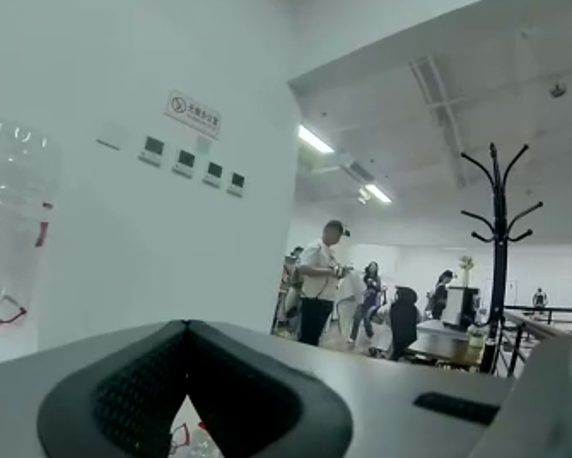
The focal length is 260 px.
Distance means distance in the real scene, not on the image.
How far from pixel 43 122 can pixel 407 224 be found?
729.3 cm

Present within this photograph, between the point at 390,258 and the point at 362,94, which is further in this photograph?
the point at 390,258

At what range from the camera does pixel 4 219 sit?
273 millimetres

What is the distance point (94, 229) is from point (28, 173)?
322 mm

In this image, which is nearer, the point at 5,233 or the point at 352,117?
the point at 5,233

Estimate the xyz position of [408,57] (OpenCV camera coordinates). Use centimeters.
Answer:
(66.2, -79.5, 115.3)

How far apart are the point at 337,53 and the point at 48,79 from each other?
51.20 inches

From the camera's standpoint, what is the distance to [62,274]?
52.4 cm

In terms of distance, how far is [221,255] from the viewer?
99.5cm

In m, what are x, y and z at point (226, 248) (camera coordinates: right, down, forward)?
(-0.232, 0.081, 1.017)

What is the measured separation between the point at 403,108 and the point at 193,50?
12.279 feet

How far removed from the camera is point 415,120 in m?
4.014

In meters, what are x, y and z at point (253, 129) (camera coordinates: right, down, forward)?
(-0.130, -0.458, 1.140)

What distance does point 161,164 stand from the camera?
0.771m

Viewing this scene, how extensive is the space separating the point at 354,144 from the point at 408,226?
9.596 feet

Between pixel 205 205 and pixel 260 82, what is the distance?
2.376 feet

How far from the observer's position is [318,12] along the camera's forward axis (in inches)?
52.91

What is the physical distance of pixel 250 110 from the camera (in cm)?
112.7

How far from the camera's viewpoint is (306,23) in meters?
1.394

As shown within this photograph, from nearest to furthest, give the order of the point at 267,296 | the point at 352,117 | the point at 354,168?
the point at 267,296 < the point at 352,117 < the point at 354,168

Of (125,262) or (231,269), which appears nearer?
(125,262)

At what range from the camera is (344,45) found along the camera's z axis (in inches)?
46.83

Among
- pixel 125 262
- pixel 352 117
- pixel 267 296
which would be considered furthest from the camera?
pixel 352 117
